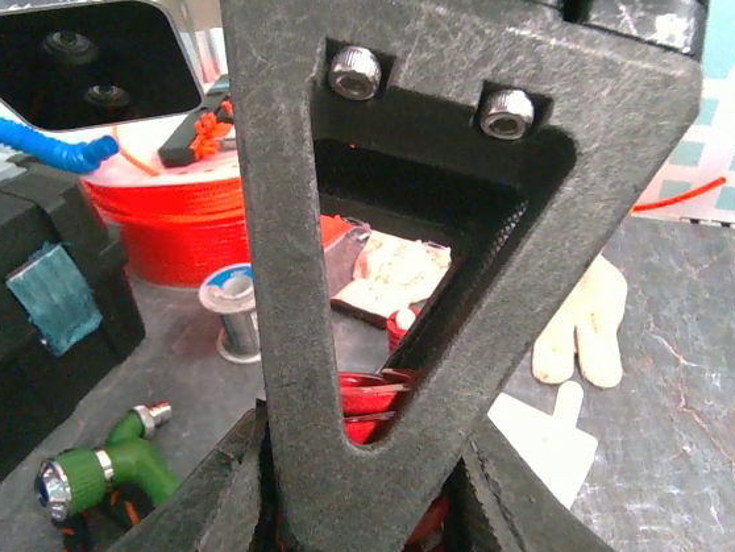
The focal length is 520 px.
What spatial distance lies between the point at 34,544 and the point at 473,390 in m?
0.403

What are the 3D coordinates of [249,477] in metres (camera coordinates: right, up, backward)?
(-0.016, -0.028, -0.071)

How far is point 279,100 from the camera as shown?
6.4cm

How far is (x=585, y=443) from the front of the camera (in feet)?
1.189

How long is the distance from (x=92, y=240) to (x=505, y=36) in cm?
41.3

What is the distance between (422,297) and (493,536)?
0.446 meters

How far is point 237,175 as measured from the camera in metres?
0.491

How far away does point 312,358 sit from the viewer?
7.0 centimetres

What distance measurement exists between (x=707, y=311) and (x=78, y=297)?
0.532 meters

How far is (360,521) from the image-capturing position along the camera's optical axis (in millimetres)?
72

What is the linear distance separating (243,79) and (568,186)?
0.043 m

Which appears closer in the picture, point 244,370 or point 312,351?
point 312,351

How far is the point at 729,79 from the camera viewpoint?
0.594m

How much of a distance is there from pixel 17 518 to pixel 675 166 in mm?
781

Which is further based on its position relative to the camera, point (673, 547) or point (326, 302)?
point (673, 547)

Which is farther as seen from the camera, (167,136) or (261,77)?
(167,136)

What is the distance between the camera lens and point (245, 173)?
0.066 metres

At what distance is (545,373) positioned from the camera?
16.20 inches

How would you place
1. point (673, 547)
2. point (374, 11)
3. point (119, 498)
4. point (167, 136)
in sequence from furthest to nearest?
1. point (167, 136)
2. point (119, 498)
3. point (673, 547)
4. point (374, 11)

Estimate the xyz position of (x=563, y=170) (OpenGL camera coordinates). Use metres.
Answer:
(0.025, 0.014, -0.066)

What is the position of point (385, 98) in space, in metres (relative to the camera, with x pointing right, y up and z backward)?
(0.002, 0.023, -0.066)

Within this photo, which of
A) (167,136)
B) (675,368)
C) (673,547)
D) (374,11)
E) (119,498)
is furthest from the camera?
(167,136)

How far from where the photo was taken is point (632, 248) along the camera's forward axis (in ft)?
1.775
